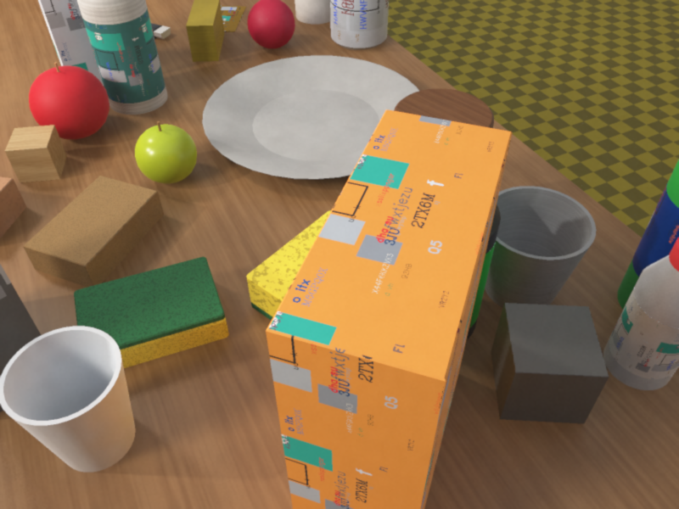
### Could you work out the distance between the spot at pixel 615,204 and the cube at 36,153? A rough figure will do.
~145 cm

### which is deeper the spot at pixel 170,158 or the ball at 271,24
The ball at 271,24

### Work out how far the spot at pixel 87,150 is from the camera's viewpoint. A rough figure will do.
~68 cm

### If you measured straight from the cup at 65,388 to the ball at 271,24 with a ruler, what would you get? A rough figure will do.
~55 cm

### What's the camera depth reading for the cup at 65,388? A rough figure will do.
~43 cm

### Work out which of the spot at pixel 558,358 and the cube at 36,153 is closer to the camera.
The spot at pixel 558,358

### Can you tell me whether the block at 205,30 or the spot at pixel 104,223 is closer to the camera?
The spot at pixel 104,223

